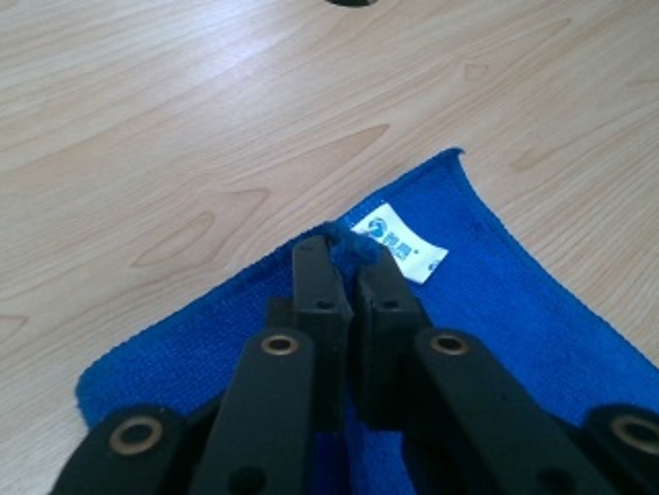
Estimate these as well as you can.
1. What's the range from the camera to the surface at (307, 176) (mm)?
193 mm
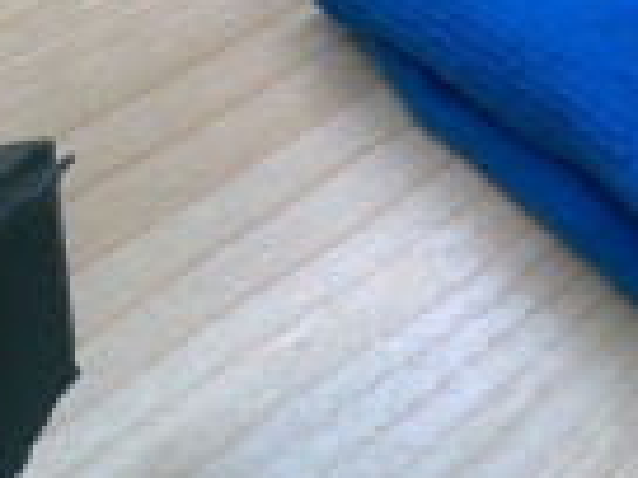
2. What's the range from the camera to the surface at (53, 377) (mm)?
91 mm
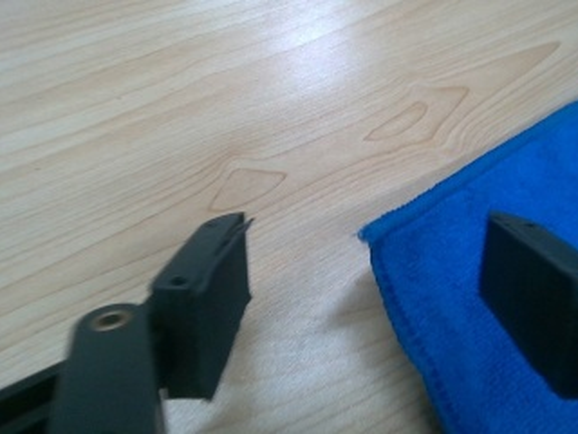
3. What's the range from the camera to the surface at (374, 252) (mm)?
130 mm
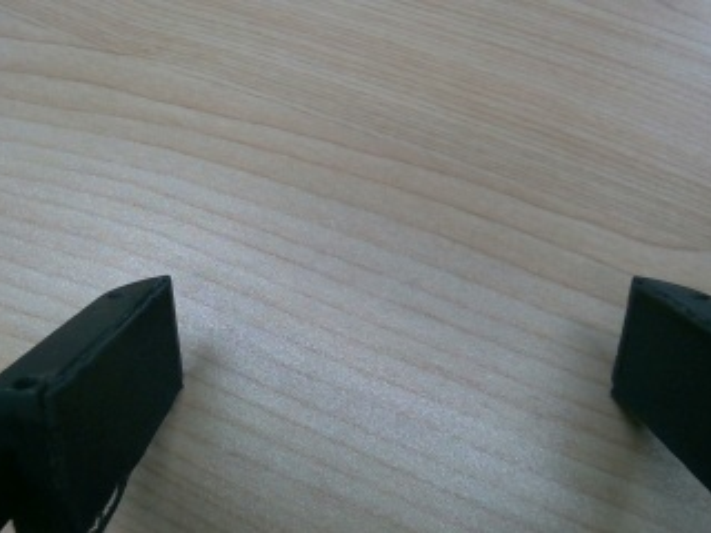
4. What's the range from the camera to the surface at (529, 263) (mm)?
111 mm
